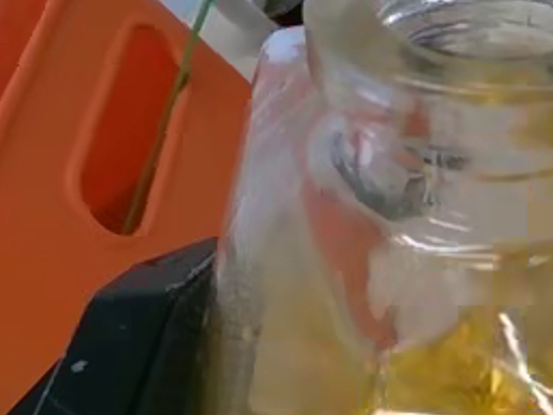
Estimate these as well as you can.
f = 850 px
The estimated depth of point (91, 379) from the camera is 70 millimetres.
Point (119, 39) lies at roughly 257 millimetres from the camera.
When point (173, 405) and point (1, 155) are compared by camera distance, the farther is point (1, 155).
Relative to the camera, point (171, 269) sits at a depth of 86 millimetres.
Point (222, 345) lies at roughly 79 millimetres from the camera.
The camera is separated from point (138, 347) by 73 millimetres.
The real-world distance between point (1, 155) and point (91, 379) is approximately 156 millimetres.
